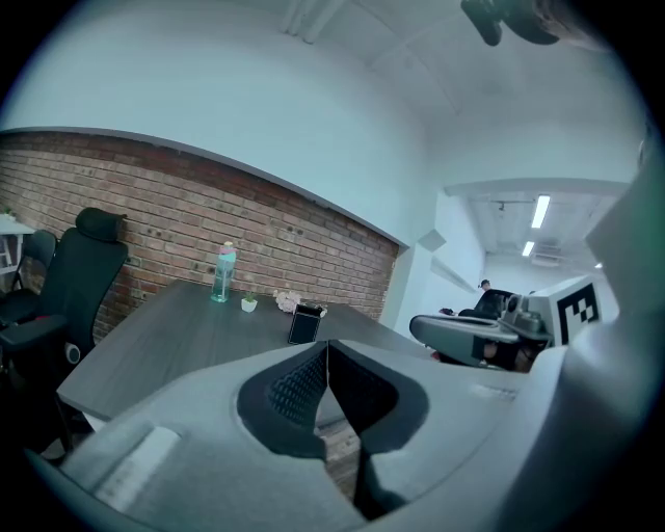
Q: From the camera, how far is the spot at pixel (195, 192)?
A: 660 mm
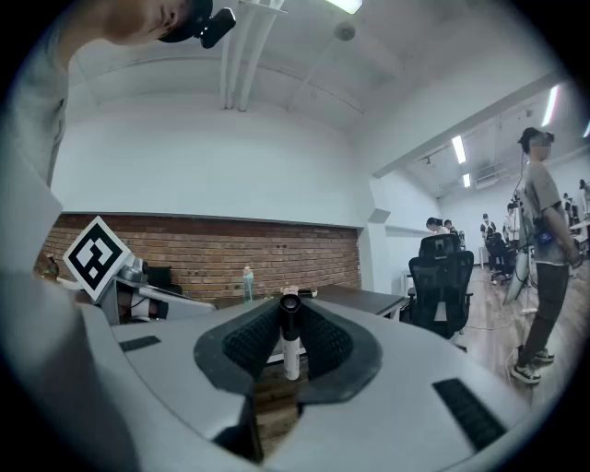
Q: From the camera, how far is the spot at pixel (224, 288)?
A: 1079 mm
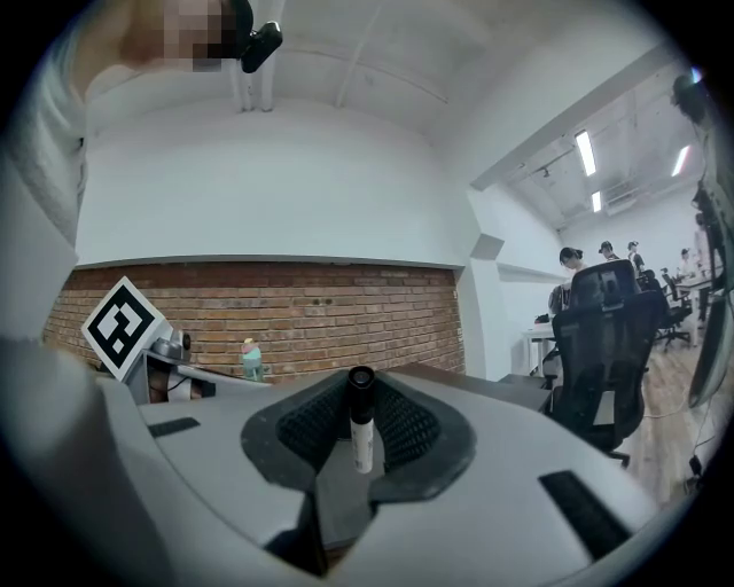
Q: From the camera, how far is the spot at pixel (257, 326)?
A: 829 mm
